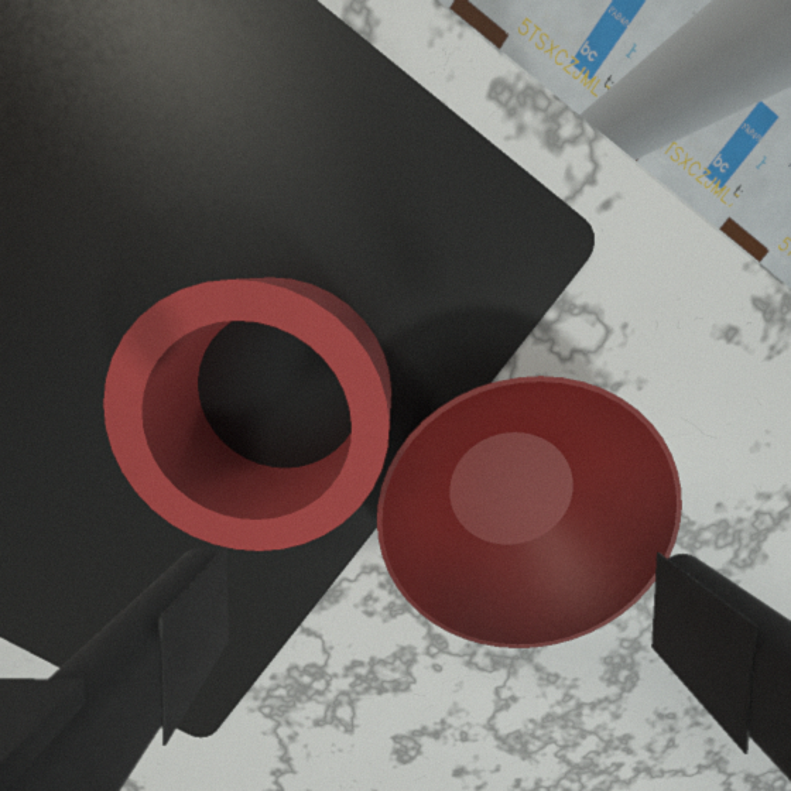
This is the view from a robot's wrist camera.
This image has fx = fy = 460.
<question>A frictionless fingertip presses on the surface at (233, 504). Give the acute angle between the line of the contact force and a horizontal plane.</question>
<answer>0 deg</answer>
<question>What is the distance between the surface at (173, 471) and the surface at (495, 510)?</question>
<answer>14.3 cm</answer>
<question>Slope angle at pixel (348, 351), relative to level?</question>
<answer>0 deg</answer>
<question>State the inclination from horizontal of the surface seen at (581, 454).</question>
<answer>41 deg</answer>
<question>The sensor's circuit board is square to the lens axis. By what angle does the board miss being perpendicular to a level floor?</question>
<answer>75 deg</answer>
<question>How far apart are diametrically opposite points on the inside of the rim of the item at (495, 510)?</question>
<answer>12.0 cm</answer>
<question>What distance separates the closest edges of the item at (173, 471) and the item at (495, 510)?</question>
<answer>0.4 cm</answer>
